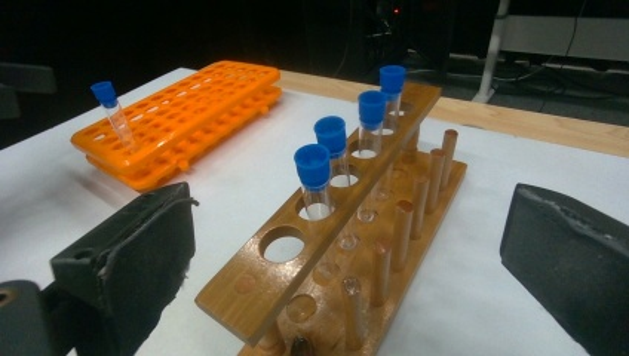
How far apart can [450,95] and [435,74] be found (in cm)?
26.4

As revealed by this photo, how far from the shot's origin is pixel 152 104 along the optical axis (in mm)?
405

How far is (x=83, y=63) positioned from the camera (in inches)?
39.87

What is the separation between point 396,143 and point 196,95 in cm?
29.8

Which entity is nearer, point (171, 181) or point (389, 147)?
point (389, 147)

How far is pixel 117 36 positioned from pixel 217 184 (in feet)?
3.477

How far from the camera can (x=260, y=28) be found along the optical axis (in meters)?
1.557

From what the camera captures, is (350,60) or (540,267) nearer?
(540,267)

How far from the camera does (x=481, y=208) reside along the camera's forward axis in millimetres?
274

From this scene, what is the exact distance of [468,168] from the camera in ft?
1.034

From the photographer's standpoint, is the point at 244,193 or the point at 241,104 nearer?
the point at 244,193

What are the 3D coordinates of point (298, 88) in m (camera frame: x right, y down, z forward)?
(-0.025, -0.152, 0.549)

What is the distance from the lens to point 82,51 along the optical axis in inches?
39.50

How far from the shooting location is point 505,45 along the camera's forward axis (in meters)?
1.444

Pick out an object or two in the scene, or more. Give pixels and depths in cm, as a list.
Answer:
- blue cap (103,92): 27.6 cm
- wooden rack (356,251): 23.8 cm

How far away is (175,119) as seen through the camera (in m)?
0.365

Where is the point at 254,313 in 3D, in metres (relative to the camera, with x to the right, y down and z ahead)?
(-0.025, 0.057, 0.134)

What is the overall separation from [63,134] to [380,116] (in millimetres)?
511
